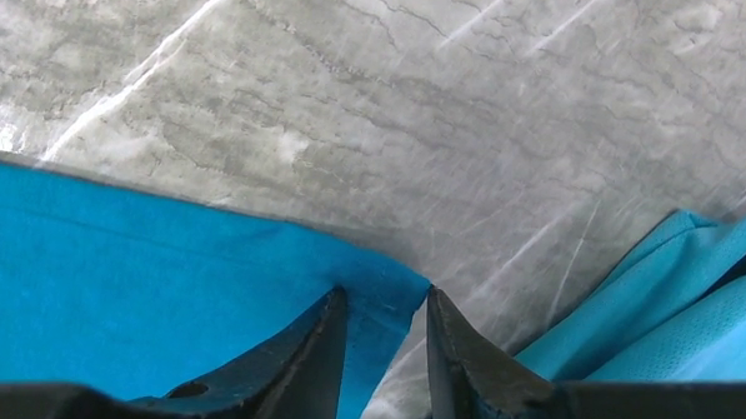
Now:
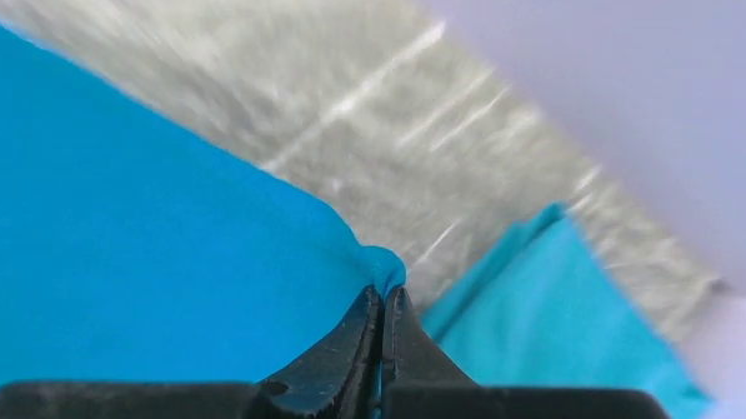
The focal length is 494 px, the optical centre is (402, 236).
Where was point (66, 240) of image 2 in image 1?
out of view
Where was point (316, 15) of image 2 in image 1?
out of view
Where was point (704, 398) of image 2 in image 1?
out of view
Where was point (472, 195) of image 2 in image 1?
[603, 159]
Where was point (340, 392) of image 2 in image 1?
on the gripper
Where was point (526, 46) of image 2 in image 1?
out of view
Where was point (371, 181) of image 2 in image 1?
[380, 138]
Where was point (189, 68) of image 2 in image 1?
out of view
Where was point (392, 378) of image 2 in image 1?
on the gripper
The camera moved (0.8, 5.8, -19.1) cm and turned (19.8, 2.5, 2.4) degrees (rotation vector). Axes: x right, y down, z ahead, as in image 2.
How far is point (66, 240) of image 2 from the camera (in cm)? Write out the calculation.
Same point in image 1: out of view, so can't triangulate
Depth by eye ~ 21.7 cm
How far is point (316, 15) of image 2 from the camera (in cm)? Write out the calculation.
Same point in image 1: out of view, so can't triangulate
Depth by eye ~ 31.1 cm
